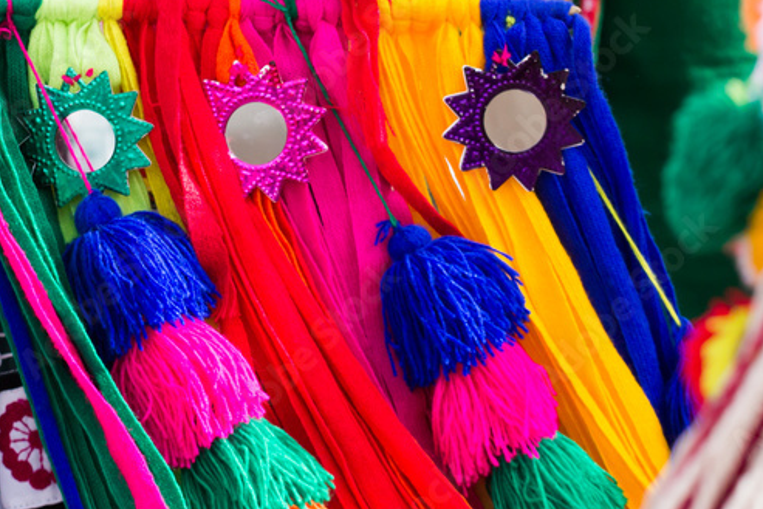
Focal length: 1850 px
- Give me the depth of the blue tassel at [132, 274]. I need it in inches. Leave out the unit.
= 42.5
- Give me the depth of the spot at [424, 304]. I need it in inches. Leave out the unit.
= 43.2
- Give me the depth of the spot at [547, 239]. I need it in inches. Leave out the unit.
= 45.7
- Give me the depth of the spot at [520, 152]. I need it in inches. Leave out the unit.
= 46.2
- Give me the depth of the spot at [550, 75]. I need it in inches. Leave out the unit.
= 46.6
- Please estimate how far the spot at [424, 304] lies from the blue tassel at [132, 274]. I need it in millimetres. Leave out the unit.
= 175
